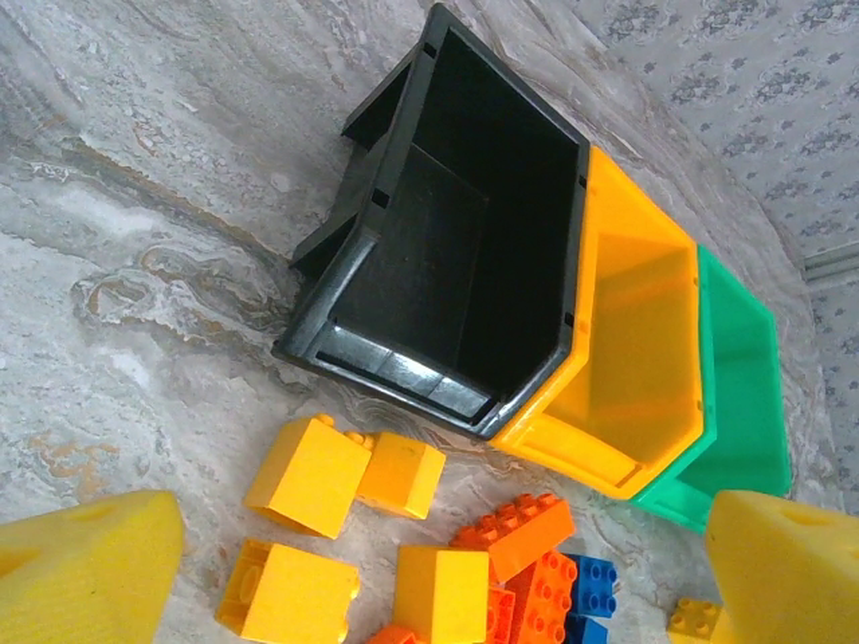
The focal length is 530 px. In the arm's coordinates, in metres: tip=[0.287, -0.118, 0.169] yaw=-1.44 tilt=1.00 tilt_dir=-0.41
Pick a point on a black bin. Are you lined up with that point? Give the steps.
Black bin: at (443, 228)
Going straight down, the gripper lands at: (199, 518)
Error right in the image ≈ 0.117 m
Error up in the image ≈ 0.169 m
Image right, in the arm's axes = (cos(yaw), sin(yaw)) = (cos(-1.44), sin(-1.44)) = (0.130, -0.991)
Image up, in the arm's axes = (-sin(yaw), cos(yaw)) = (0.991, 0.130)
Move = error right * image right + error up * image up = 0.117 * (0.130, -0.991) + 0.169 * (0.991, 0.130) = (0.183, -0.094) m
New position = tip + move = (0.287, -0.118) + (0.183, -0.094) = (0.470, -0.212) m
Distance to move = sqrt(0.183^2 + (-0.094)^2) = 0.206 m
Lined up (within 0.02 m)? 0.206 >= 0.02, so no
